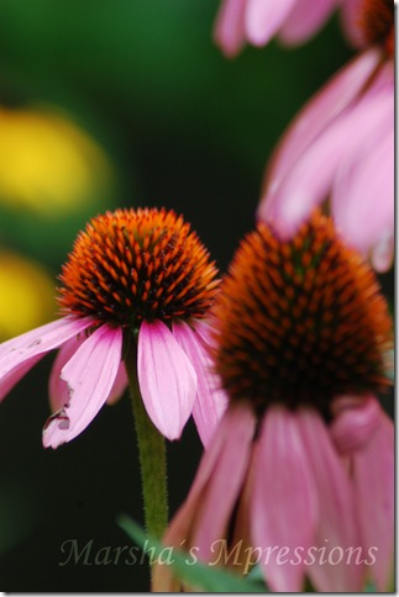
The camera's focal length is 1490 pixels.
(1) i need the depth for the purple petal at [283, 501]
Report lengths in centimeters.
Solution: 26.7 cm
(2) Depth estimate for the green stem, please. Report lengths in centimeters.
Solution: 31.6 cm
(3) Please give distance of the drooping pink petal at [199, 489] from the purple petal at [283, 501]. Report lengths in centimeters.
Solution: 1.8 cm
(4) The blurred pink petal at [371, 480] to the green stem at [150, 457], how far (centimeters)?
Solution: 5.9 cm
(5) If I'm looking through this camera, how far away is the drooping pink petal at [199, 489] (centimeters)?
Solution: 27.8 cm
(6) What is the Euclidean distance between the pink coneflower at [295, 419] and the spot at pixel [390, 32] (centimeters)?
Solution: 7.7 cm
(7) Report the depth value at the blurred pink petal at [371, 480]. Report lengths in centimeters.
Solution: 27.5 cm
